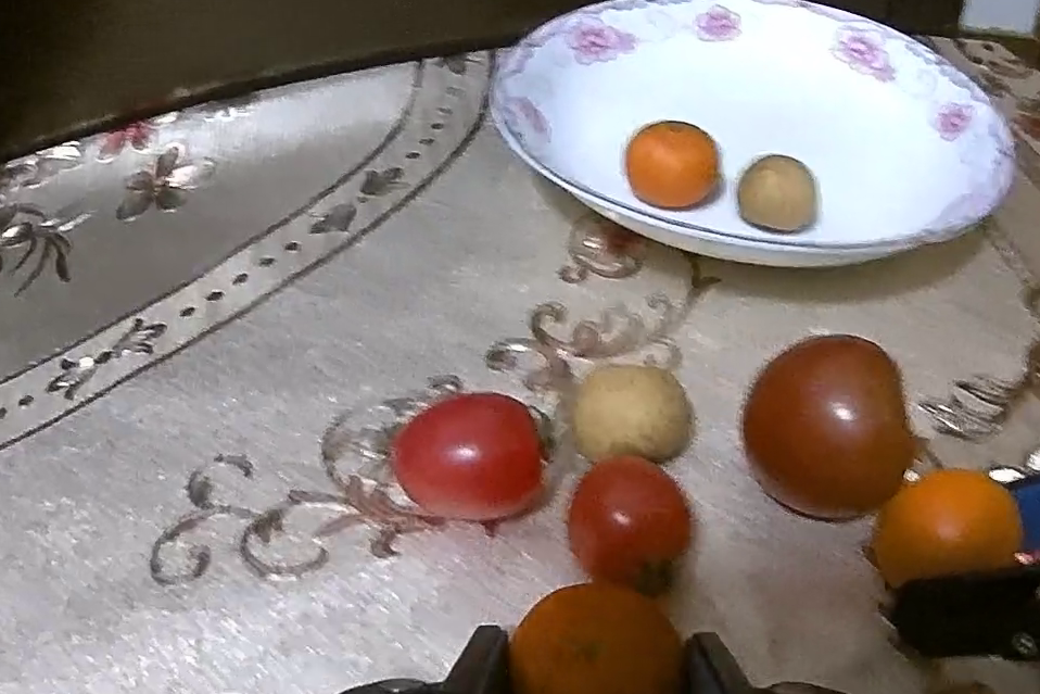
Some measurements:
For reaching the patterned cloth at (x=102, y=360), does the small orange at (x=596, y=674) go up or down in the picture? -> Up
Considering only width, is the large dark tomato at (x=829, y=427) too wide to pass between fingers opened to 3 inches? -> No
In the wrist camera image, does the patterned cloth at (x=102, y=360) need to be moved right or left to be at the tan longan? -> Right
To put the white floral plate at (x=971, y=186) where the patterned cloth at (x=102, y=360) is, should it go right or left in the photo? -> Left
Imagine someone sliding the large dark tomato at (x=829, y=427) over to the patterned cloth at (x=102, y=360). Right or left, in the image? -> Left
